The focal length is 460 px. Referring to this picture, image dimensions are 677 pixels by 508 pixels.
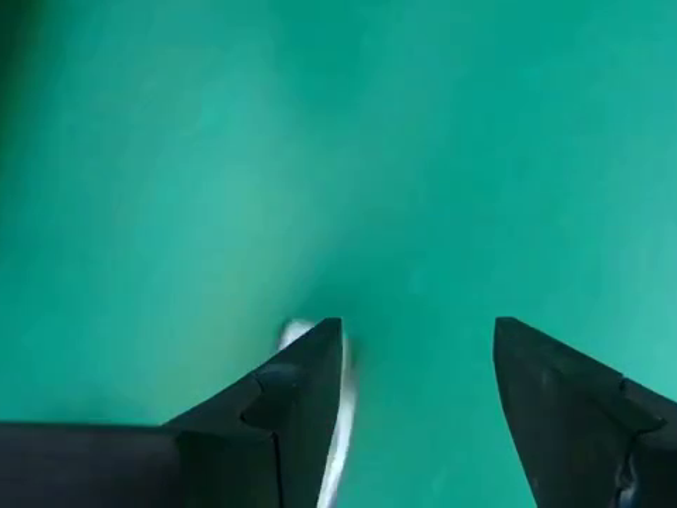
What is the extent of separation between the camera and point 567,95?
0.260 m

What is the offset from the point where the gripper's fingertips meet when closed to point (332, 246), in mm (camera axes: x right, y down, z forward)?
(-19, -24, 139)

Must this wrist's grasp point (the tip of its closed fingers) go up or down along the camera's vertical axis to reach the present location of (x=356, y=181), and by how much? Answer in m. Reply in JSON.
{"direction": "up", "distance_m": 0.060}

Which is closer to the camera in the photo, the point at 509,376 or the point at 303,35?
the point at 509,376

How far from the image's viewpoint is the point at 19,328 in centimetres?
23.6

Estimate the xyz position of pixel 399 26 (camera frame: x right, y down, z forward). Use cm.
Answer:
(3.5, -12.8, 25.6)

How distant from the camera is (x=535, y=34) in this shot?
0.854 ft

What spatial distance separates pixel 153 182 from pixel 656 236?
0.286 metres

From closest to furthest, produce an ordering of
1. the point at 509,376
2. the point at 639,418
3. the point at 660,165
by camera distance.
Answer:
the point at 639,418 → the point at 509,376 → the point at 660,165

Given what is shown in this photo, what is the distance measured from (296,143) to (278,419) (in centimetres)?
20.2

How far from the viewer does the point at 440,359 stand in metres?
0.248

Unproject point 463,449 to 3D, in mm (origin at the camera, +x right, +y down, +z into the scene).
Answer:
(69, 107, 246)

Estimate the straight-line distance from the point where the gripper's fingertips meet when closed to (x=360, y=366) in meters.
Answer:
0.142

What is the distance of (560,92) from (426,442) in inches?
8.41

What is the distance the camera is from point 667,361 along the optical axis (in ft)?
0.838

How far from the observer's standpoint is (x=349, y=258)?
248mm

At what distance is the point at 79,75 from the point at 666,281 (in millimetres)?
347

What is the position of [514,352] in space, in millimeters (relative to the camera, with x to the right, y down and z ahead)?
(33, 19, 84)

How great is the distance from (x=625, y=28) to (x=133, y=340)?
1.087 ft

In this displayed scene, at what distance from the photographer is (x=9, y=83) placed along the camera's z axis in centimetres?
24.3

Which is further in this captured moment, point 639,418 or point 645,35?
point 645,35

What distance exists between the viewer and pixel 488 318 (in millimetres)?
250

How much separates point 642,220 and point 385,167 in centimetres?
15.6

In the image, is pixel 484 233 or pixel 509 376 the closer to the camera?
pixel 509 376

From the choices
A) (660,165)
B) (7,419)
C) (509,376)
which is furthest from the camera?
(660,165)

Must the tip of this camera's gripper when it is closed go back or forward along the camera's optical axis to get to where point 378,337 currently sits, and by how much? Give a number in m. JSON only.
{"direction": "forward", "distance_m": 0.138}

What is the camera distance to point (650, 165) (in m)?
0.260
